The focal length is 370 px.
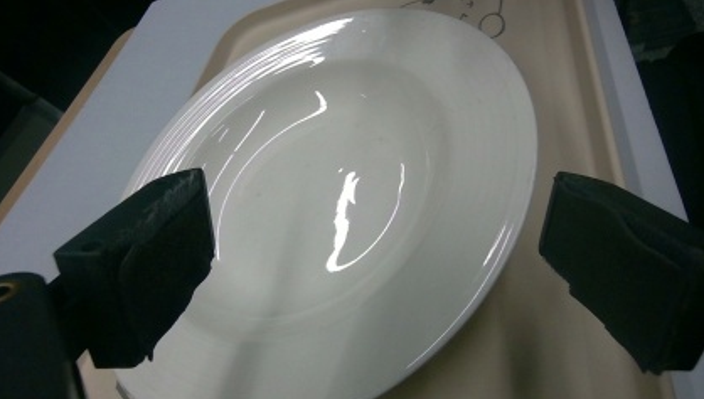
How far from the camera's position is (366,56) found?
0.196 metres

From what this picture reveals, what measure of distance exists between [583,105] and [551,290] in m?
0.085

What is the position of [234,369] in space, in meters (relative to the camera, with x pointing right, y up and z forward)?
(-0.042, -0.061, 0.130)

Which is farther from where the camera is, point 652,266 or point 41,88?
point 41,88

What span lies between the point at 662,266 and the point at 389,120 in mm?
146

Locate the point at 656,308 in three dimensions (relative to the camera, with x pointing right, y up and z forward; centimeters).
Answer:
(5.3, -1.9, 6.4)

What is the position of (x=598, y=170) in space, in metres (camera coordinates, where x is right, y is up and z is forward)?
(0.096, 0.011, 0.142)

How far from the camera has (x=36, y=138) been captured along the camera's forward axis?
1.478m

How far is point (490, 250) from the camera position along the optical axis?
11.1 centimetres

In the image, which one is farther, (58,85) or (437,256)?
(58,85)

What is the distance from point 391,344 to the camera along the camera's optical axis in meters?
0.109

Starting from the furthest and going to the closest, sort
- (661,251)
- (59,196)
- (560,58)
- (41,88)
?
(41,88)
(59,196)
(560,58)
(661,251)

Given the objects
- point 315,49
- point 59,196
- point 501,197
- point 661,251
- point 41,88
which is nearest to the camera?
point 661,251

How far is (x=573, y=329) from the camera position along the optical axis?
0.120m

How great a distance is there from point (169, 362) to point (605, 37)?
0.239 meters

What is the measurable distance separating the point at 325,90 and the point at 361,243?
99 millimetres

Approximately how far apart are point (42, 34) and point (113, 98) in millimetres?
1564

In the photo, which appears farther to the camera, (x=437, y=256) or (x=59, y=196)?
(x=59, y=196)

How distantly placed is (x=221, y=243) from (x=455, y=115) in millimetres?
142

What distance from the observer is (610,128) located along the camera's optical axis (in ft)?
0.463

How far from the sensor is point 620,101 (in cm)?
15.3

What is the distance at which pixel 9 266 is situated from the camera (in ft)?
0.982

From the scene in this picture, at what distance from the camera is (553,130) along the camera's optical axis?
0.160 meters
